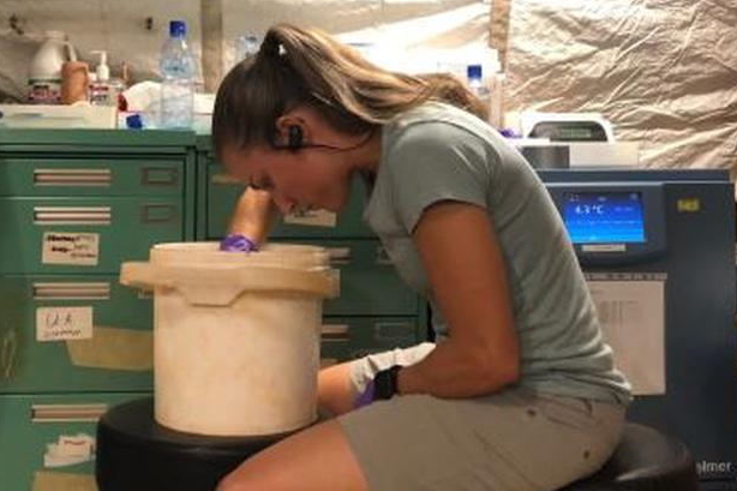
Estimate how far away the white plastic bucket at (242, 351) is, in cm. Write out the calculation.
Edge pixels: (119, 279), (339, 279)
True span ~ 32.8 cm
Span in pixels = 339 - 119 = 220 px
Focal length ~ 950 px
Depth = focal length * true span / span in pixels = 950 * 32.8 / 220 = 141.6 cm
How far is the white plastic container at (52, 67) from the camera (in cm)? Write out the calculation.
Edge pixels: (64, 33), (36, 102)
True span ~ 18.5 cm
Span in pixels = sqrt((64 - 36)**2 + (102 - 33)**2) = 74 px
Depth = focal length * true span / span in pixels = 950 * 18.5 / 74 = 237.5 cm
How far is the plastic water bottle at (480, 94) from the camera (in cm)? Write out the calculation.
Edge pixels: (471, 63), (487, 119)
True span ~ 14.7 cm
Span in pixels = sqrt((487 - 471)**2 + (119 - 63)**2) = 58 px
Depth = focal length * true span / span in pixels = 950 * 14.7 / 58 = 240.8 cm
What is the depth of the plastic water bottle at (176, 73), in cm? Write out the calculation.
Edge pixels: (178, 19), (176, 128)
True span ~ 27.2 cm
Span in pixels = sqrt((178 - 176)**2 + (128 - 19)**2) = 109 px
Depth = focal length * true span / span in pixels = 950 * 27.2 / 109 = 237.1 cm
